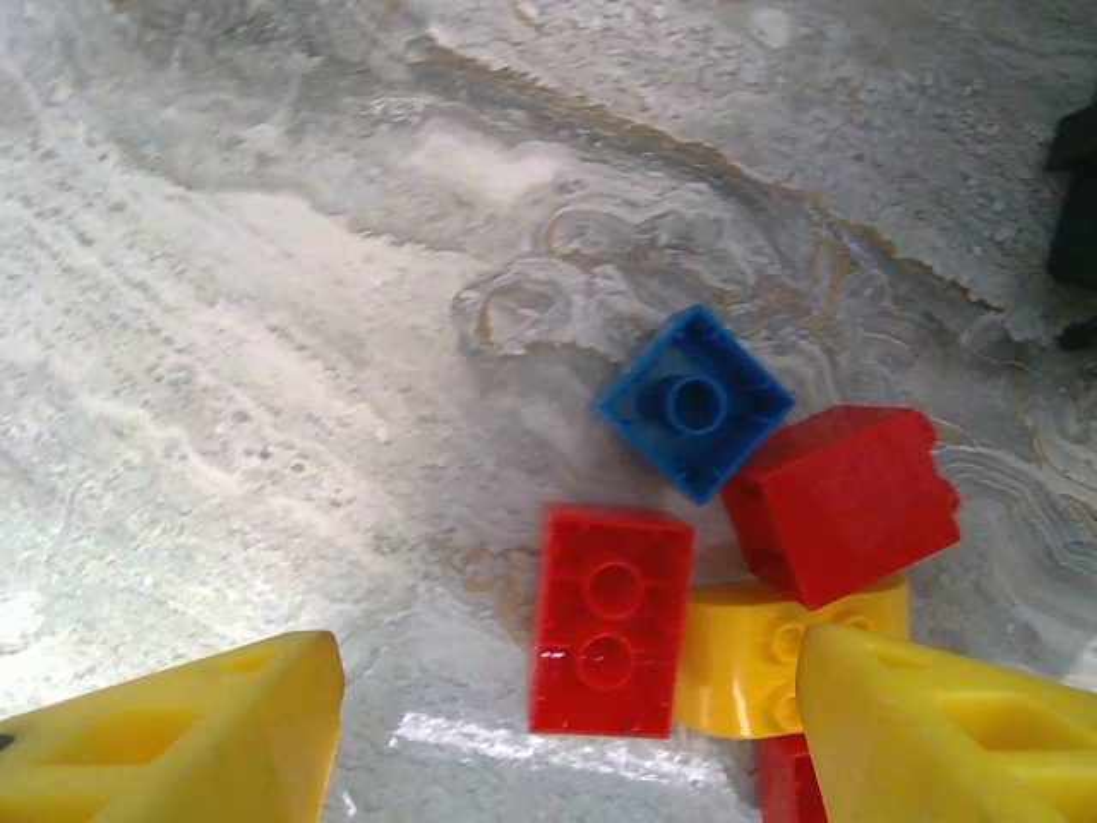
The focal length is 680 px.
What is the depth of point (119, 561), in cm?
15.5
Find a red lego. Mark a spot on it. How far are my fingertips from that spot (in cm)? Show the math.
Where the fingertips would meet: pixel (566, 665), depth ≈ 9.3 cm
Red lego: pixel (614, 566), depth ≈ 15.0 cm
Ahead = object depth - fingertip depth = 15.0 - 9.3 = 5.7 cm
Right of the fingertips ≈ 1.1 cm
Down from the fingertips ≈ -0.1 cm
Distance = sqrt(ahead^2 + right^2 + down^2) = sqrt(5.7^2 + 1.1^2 + (-0.1)^2) = 5.8 cm
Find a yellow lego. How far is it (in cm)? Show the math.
Pixel: (744, 633)
Edge pixels: (789, 602), (795, 732)
Size in the image = sqrt((795 - 789)^2 + (732 - 602)^2) = 130 px
Actual size ≈ 3.0 cm
Distance = focal length * actual size / size in the image = 680 * 3.0 / 130 = 15.7 cm
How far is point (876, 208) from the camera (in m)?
0.174
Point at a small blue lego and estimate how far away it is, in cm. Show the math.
Pixel: (695, 403)
Edge pixels: (641, 350), (749, 453)
Size in the image = sqrt((749 - 641)^2 + (453 - 350)^2) = 149 px
Actual size ≈ 3.3 cm
Distance = focal length * actual size / size in the image = 680 * 3.3 / 149 = 15.1 cm
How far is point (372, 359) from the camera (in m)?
0.161
